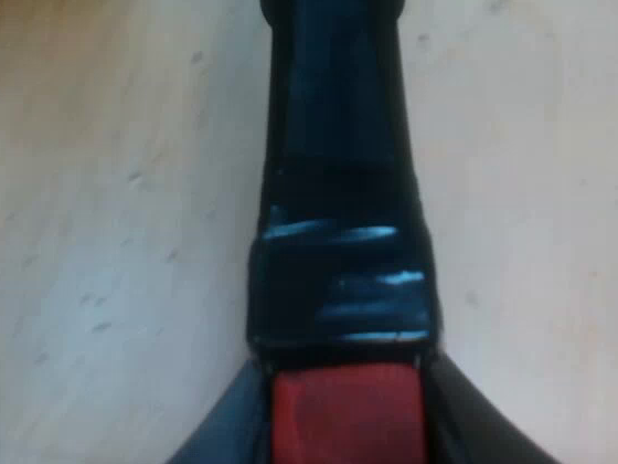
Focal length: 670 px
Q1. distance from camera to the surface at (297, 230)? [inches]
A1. Around 3.8 in

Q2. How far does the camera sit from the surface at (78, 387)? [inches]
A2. Around 8.4 in

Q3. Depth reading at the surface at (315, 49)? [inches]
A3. Around 4.3 in

